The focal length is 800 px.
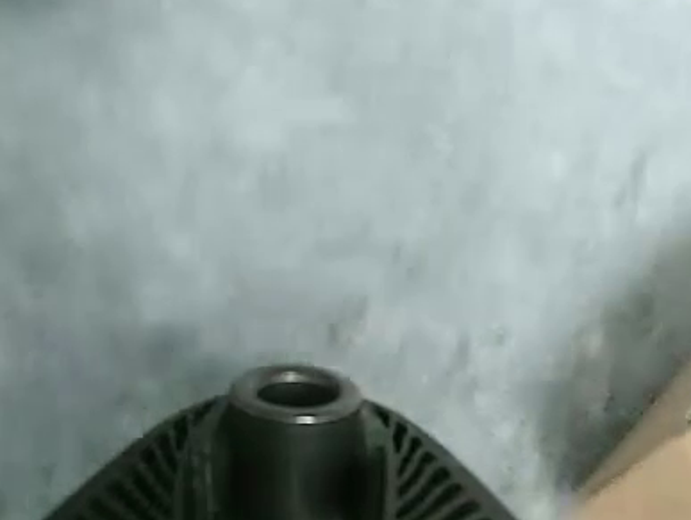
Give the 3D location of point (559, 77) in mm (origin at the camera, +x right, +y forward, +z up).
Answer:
(82, 309, 69)

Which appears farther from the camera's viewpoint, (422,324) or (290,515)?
(422,324)

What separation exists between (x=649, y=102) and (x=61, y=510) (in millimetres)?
286

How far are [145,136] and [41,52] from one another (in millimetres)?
40

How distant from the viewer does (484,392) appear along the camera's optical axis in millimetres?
212

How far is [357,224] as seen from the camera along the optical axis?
0.233 meters

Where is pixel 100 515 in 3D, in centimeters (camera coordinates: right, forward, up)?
(-2.9, 9.5, -3.0)

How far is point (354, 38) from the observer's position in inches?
11.08

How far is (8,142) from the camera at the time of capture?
0.210 metres

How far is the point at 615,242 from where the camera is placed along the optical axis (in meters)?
0.265

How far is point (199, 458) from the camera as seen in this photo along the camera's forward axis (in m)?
0.111

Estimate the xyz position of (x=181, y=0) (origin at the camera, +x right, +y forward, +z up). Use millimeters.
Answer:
(-53, 263, 84)

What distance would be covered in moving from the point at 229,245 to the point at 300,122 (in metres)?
0.055

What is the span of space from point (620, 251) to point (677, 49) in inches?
5.31

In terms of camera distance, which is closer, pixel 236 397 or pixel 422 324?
pixel 236 397

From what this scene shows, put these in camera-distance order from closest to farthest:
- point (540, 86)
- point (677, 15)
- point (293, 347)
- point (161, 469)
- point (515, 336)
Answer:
1. point (161, 469)
2. point (293, 347)
3. point (515, 336)
4. point (540, 86)
5. point (677, 15)

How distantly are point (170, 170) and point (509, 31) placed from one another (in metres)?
0.160

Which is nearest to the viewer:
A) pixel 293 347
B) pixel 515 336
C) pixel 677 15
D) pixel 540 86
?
pixel 293 347

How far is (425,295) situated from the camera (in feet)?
0.738

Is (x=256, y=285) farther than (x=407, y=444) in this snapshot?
Yes

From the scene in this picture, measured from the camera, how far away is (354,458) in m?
0.118

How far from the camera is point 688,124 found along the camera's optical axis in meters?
0.319

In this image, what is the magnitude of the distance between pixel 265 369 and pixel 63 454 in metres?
0.068
